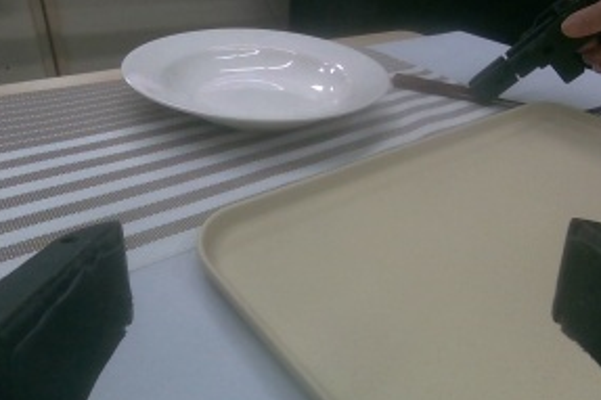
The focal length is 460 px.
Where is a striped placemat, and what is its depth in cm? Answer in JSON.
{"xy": [72, 158], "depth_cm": 29.8}
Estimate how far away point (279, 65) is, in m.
0.436
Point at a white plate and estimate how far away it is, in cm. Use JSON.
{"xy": [256, 78], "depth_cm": 42.6}
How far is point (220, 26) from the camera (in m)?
1.686
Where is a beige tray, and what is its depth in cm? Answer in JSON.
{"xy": [382, 267], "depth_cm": 23.2}
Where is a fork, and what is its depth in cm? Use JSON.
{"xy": [405, 80], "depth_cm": 47.5}
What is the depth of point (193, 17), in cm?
160.6
